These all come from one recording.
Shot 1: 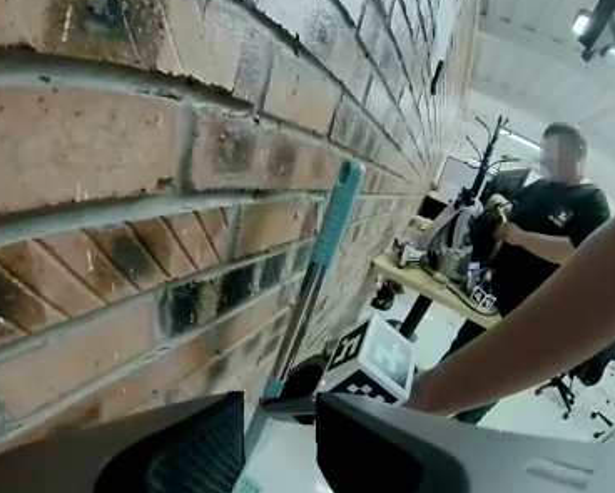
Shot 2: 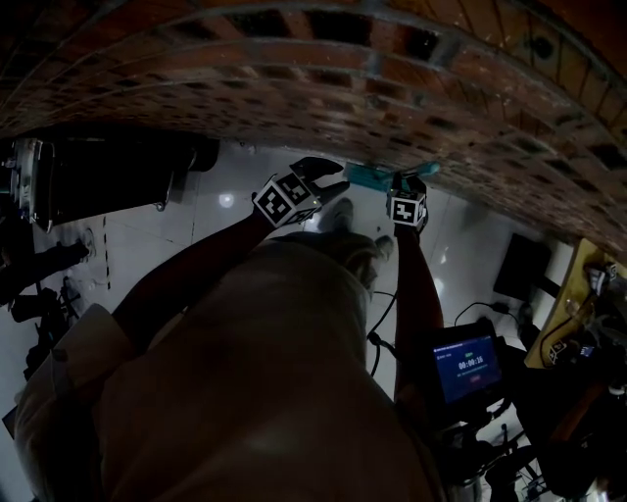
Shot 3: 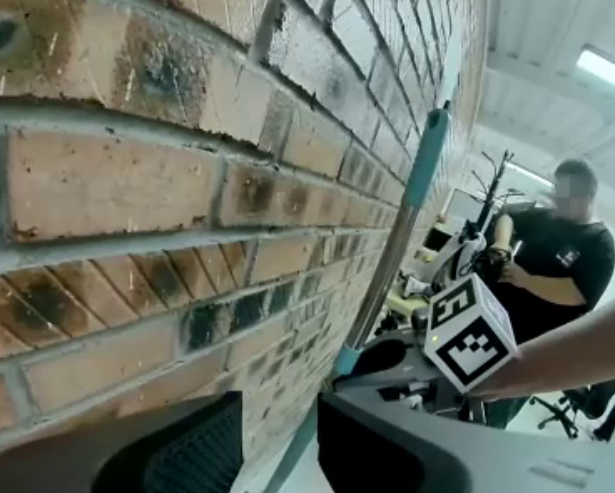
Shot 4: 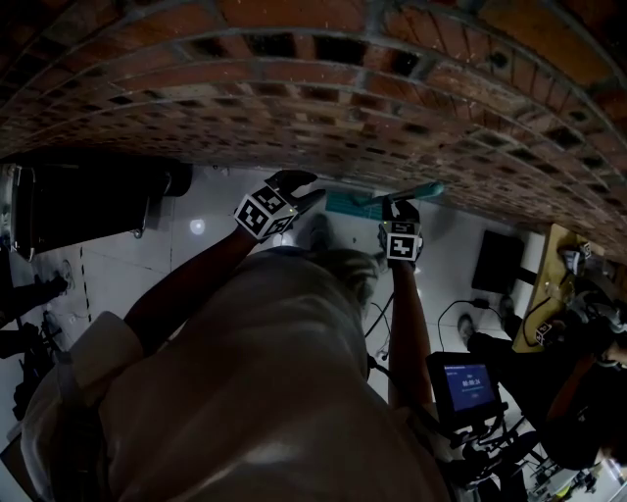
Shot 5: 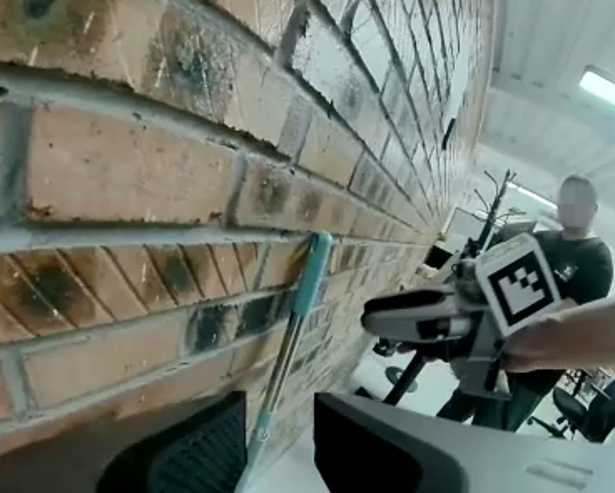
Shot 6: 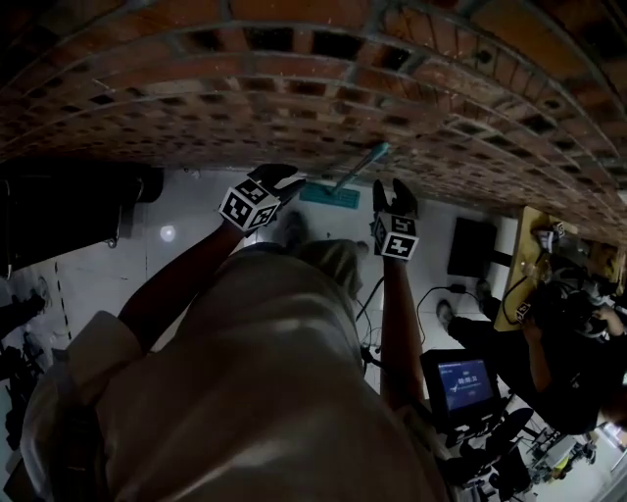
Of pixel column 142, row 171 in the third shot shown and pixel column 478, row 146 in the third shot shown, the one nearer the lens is pixel column 142, row 171 in the third shot shown.
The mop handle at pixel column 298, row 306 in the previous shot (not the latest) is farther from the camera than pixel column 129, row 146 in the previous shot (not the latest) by 0.19 metres.
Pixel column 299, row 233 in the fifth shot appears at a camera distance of 0.26 metres.
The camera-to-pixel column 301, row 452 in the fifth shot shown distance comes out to 0.99 metres.
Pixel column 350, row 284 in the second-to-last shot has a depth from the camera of 0.53 metres.
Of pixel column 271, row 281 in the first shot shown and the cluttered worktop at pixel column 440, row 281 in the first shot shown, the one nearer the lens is pixel column 271, row 281 in the first shot shown.
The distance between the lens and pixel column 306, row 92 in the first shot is 0.21 metres.
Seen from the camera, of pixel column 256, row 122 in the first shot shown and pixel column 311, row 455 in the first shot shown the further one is pixel column 311, row 455 in the first shot shown.
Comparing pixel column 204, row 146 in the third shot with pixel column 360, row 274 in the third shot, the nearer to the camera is pixel column 204, row 146 in the third shot.
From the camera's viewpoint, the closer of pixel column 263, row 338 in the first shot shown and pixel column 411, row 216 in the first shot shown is pixel column 263, row 338 in the first shot shown.
